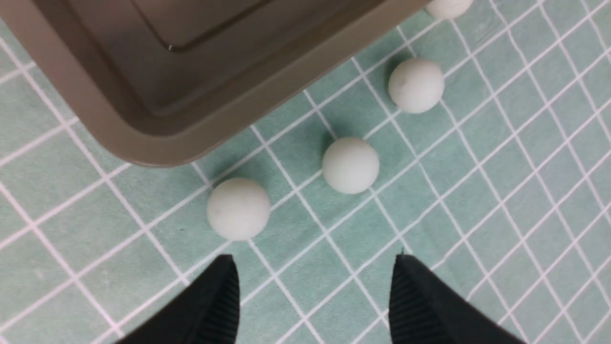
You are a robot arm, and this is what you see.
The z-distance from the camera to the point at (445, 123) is 0.356 meters.
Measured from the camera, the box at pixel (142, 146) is 0.192 meters away.
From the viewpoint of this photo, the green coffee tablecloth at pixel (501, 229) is 0.371 meters away.
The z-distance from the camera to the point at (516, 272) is 0.374 meters.
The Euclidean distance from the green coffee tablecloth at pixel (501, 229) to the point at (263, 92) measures 0.260 meters.
